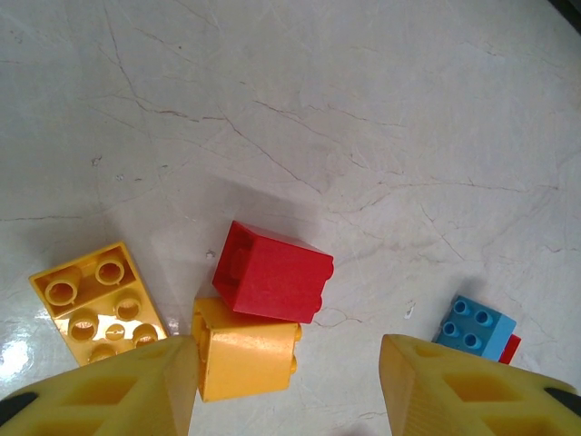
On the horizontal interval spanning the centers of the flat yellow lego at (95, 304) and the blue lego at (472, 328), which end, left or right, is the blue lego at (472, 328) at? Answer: right
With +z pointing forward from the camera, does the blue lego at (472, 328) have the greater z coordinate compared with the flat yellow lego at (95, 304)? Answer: yes
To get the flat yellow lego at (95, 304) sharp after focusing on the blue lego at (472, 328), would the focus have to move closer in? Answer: yes
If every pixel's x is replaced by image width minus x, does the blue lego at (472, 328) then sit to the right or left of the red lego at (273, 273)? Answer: left
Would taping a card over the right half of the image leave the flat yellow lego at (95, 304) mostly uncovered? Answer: yes
